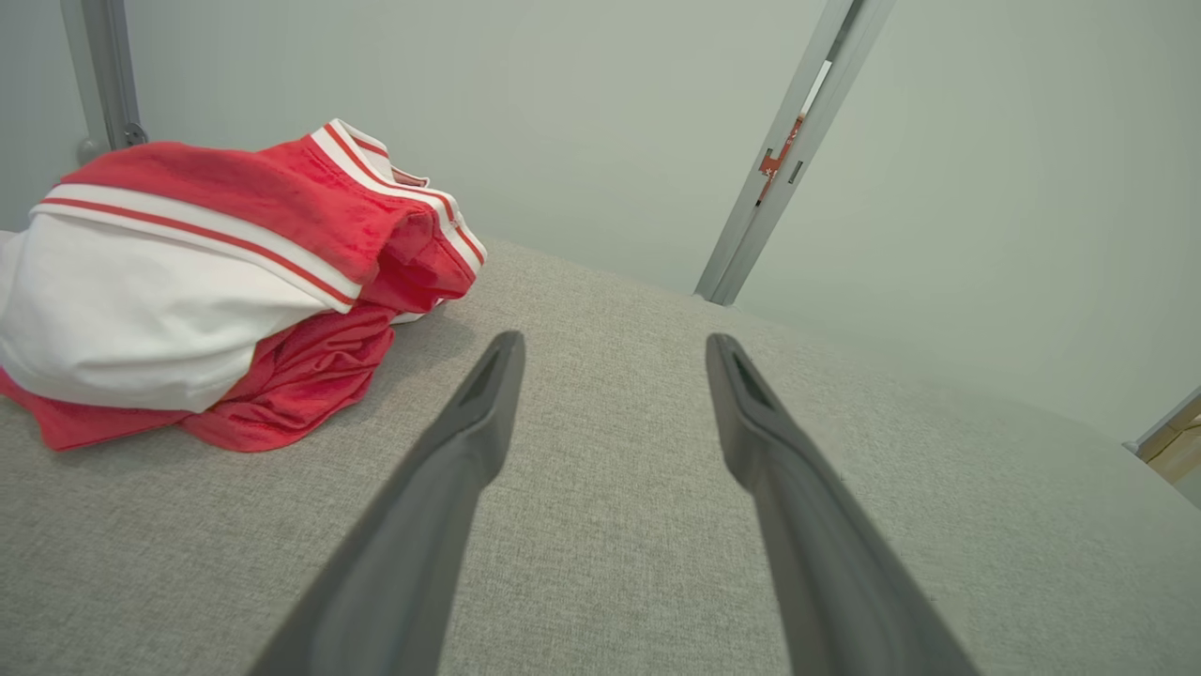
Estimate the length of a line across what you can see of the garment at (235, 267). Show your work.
Actual size ~ 13.1 cm
Edges: (221, 150), (259, 450)
Size in the image = sqrt((259 - 221)**2 + (450 - 150)**2) = 302 px
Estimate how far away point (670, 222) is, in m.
0.748
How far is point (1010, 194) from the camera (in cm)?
68.3
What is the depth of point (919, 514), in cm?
29.4
